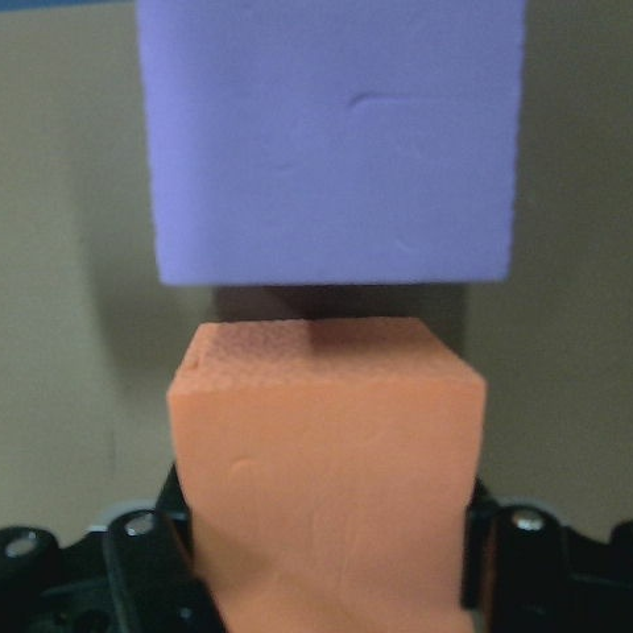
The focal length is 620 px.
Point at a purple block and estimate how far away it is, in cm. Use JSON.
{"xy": [331, 139], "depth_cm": 9.8}
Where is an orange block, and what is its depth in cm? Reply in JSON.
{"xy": [329, 462], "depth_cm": 11.1}
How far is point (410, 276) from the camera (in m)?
0.104
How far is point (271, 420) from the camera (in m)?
0.110
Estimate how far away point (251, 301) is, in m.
0.170
